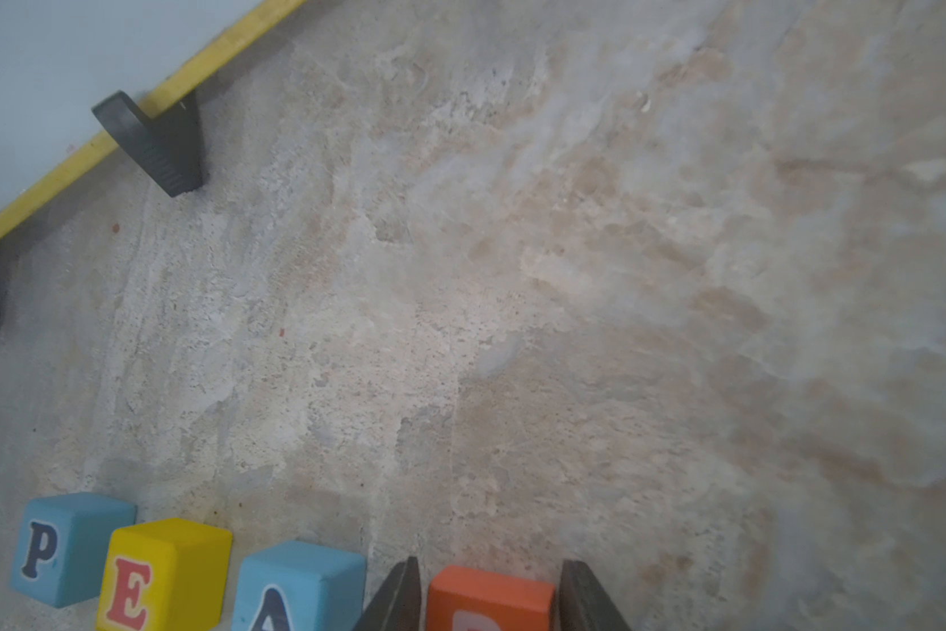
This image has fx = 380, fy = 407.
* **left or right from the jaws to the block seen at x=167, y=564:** Left.
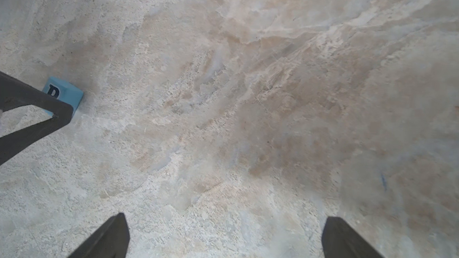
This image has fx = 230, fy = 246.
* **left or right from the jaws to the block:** Left.
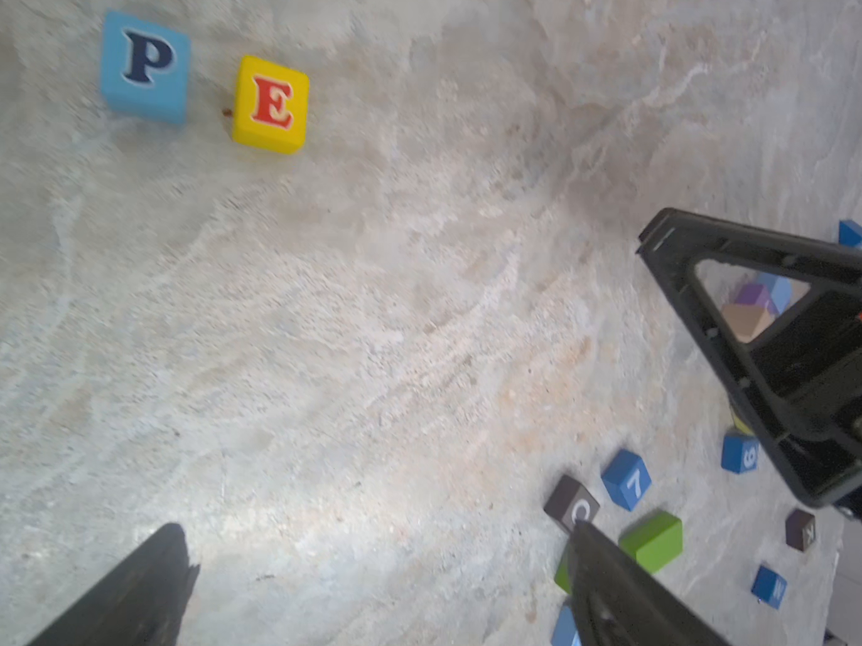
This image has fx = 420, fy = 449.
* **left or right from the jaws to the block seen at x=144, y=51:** Left.
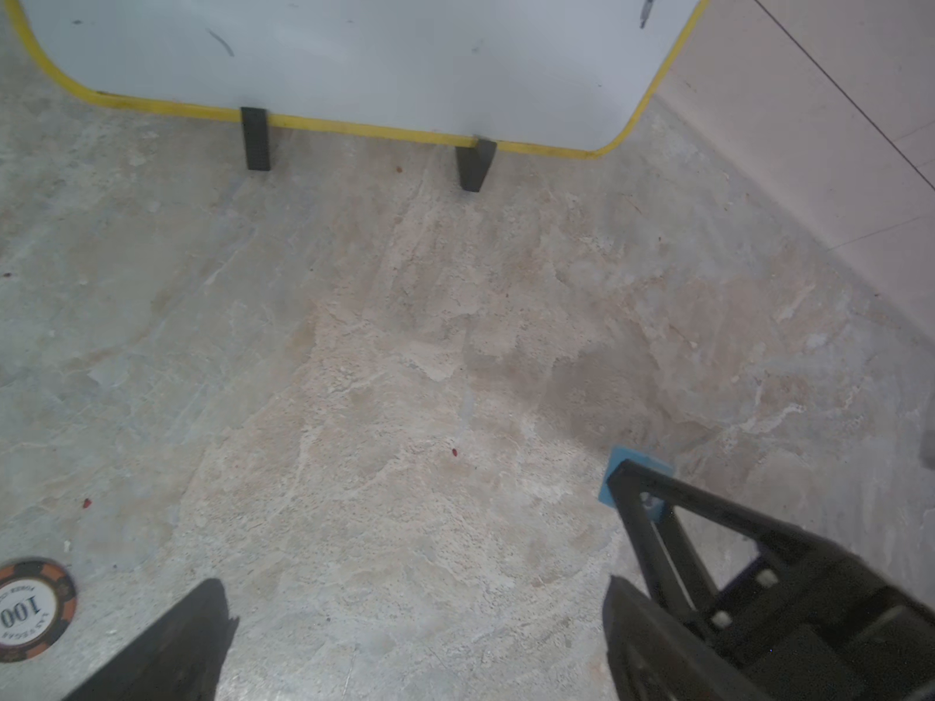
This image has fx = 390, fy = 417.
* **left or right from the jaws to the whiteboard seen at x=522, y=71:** Right.
